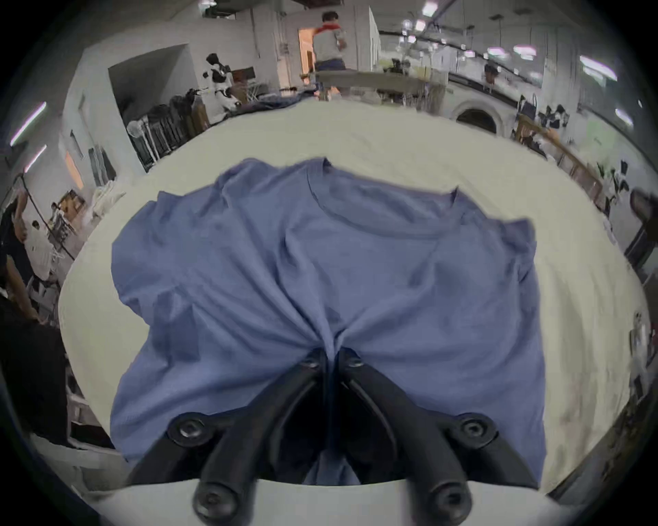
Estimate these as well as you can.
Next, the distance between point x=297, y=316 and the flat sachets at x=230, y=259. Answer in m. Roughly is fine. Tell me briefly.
I can't find the flat sachets in this picture.
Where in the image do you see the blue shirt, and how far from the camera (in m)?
x=355, y=270, 0.18 metres
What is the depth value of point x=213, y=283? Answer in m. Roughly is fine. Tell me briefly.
Point x=213, y=283 sits about 0.17 metres away.
